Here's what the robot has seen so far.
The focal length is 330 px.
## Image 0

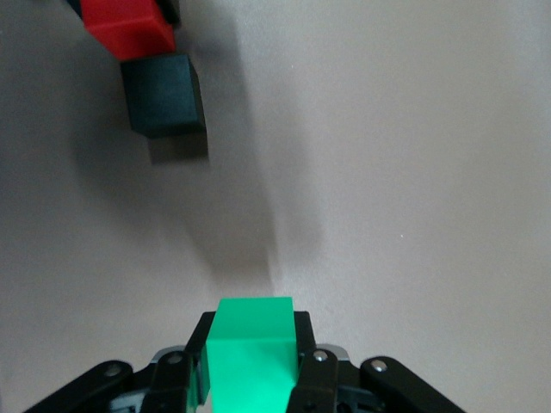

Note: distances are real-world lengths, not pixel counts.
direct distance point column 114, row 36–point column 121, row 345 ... 182 mm.
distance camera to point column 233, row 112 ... 209 mm.
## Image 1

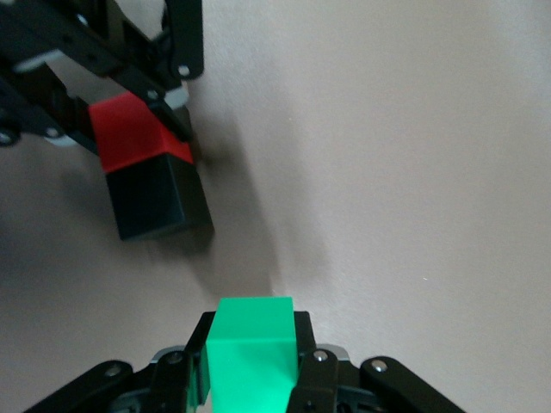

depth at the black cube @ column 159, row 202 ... 158 mm.
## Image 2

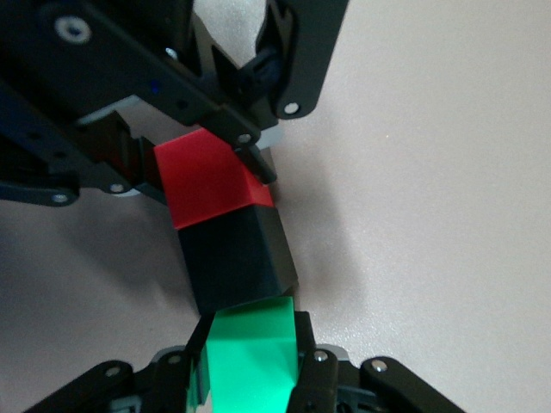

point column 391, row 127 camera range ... 169 mm.
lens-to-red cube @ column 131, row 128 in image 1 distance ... 160 mm.
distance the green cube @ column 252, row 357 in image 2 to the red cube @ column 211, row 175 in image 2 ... 71 mm.
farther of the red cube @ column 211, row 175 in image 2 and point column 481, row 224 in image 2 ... Point column 481, row 224 in image 2.
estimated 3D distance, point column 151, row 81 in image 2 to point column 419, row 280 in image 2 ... 154 mm.
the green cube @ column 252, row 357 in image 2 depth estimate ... 124 mm.
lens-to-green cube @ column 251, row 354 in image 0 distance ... 123 mm.
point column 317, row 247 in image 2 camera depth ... 171 mm.
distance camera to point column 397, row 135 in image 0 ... 219 mm.
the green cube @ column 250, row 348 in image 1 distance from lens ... 122 mm.
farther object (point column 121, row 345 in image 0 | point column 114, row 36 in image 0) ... Point column 121, row 345 in image 0.
